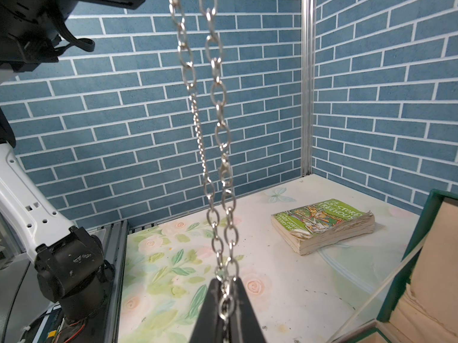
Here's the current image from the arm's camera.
Prompt: Of the two sideways gaps around the box located at <443, 301>, is the gap to the left border the smaller one?
[a] no
[b] yes
Response: a

Prompt: Want the box located at <443, 301> farther from the image centre? Push it from which side, right or left?
[a] left
[b] right
Response: a

